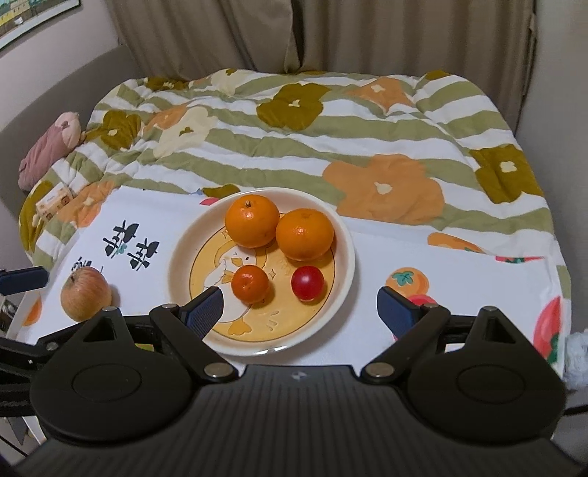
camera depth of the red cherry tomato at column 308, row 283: 248 millimetres
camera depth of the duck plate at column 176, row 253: 287 millimetres
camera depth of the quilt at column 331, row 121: 736 millimetres
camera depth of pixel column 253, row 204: 286 millimetres
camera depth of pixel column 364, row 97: 843 millimetres
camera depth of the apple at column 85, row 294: 237 millimetres
